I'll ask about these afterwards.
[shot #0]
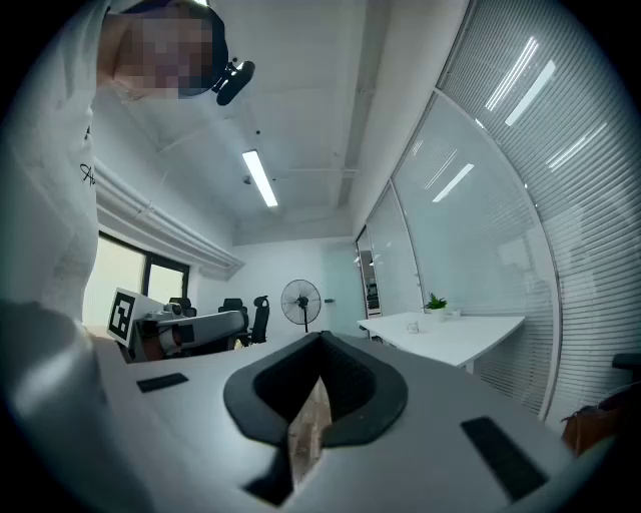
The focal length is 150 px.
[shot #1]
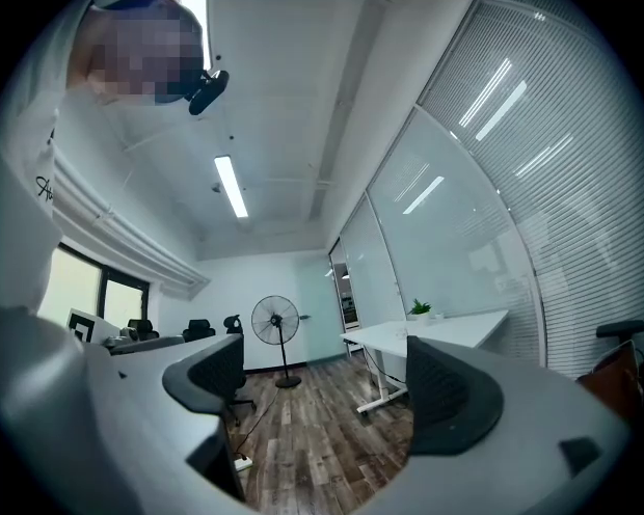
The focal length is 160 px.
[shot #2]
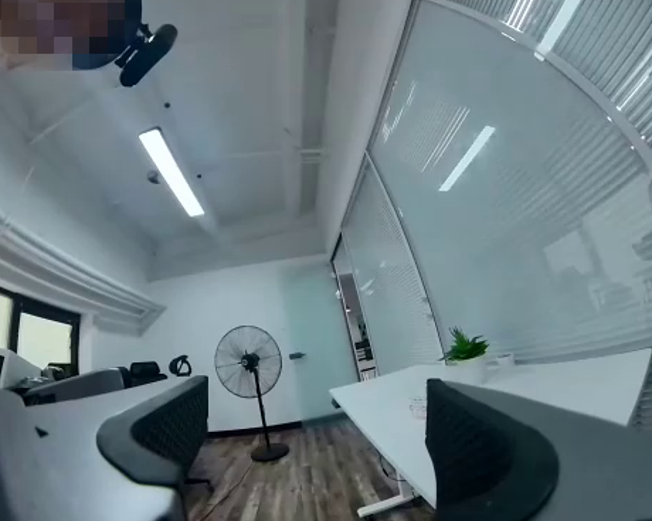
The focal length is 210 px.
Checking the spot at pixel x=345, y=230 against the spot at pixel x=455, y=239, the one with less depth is the spot at pixel x=455, y=239.
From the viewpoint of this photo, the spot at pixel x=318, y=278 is 3.1 m away.
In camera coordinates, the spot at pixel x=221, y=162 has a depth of 2.4 m.
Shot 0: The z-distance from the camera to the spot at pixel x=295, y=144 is 2.1 m.
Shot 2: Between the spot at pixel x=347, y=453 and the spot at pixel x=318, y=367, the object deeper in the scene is the spot at pixel x=318, y=367.
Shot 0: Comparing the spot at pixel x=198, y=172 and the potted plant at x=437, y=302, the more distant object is the spot at pixel x=198, y=172.
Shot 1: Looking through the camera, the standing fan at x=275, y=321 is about 2.3 m away.
